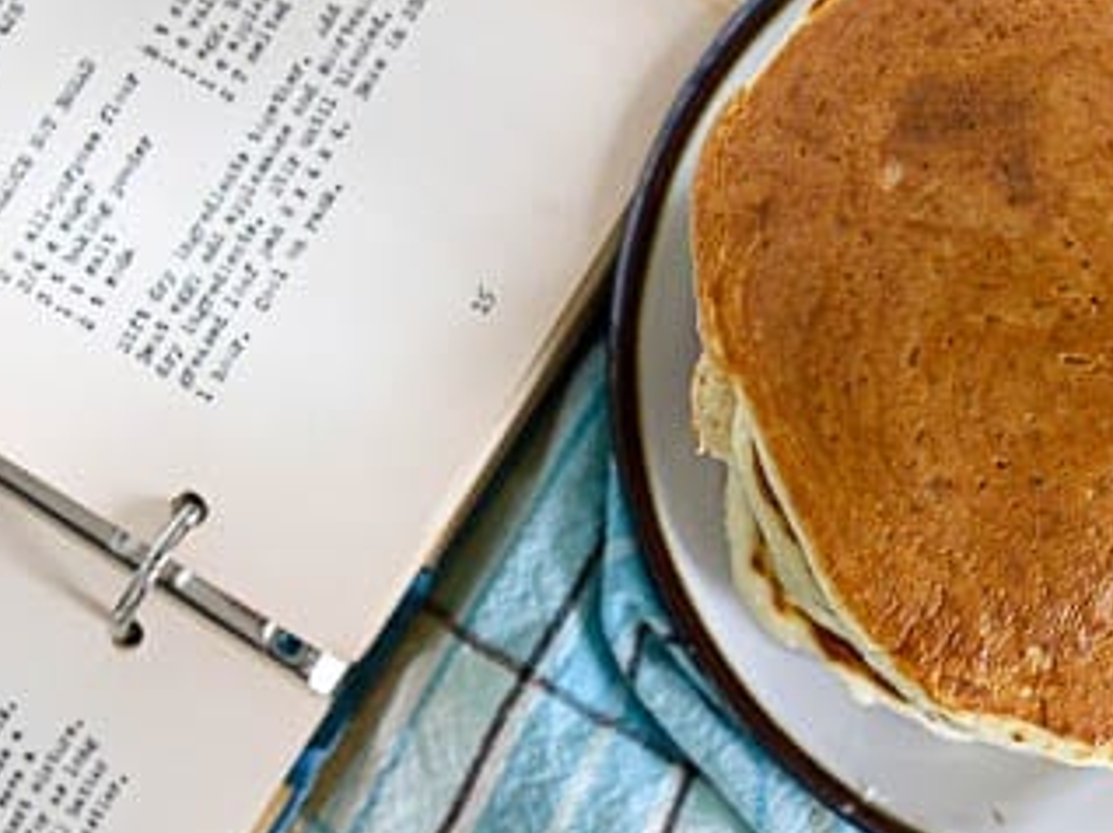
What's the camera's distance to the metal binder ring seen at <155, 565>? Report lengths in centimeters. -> 63.3
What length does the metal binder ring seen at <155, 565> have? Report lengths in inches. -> 1.2
